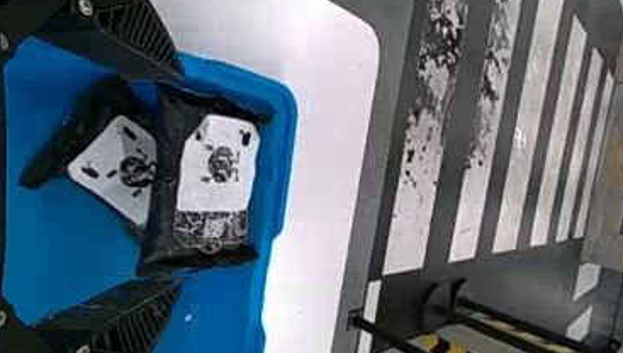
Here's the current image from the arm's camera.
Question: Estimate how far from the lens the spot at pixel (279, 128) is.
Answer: About 291 mm

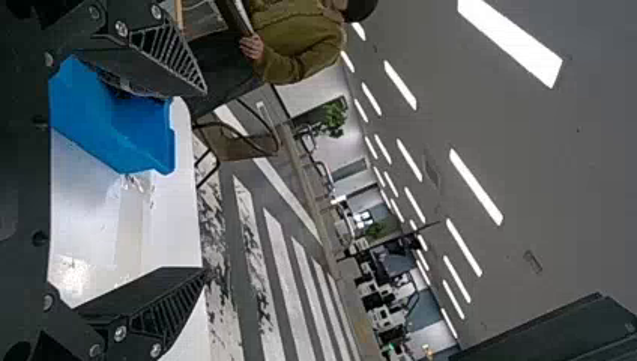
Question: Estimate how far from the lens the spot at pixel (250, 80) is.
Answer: About 1607 mm

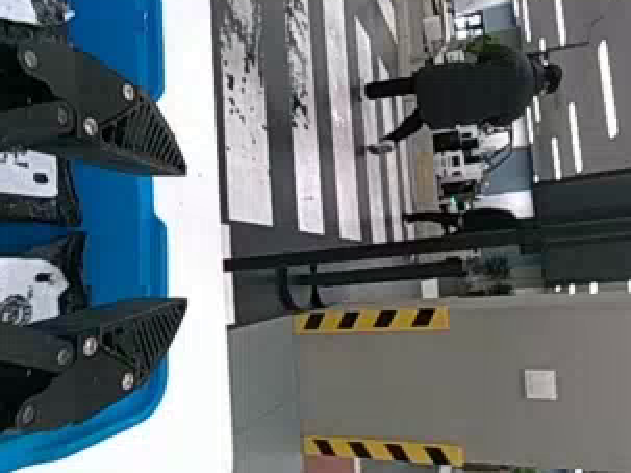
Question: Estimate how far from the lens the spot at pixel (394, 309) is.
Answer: About 2243 mm

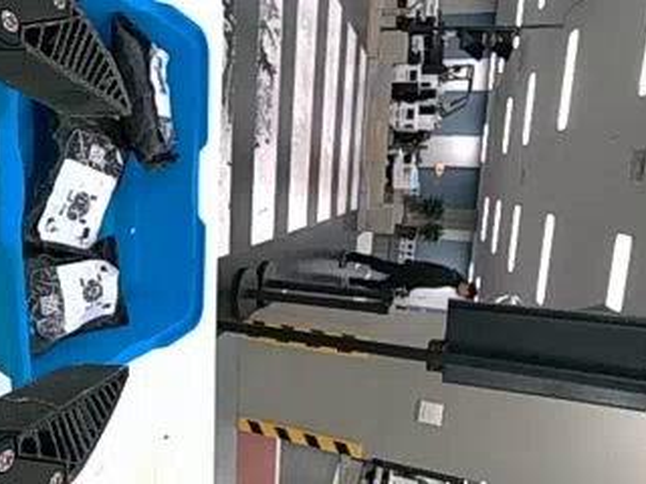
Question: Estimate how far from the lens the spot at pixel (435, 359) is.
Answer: About 1659 mm

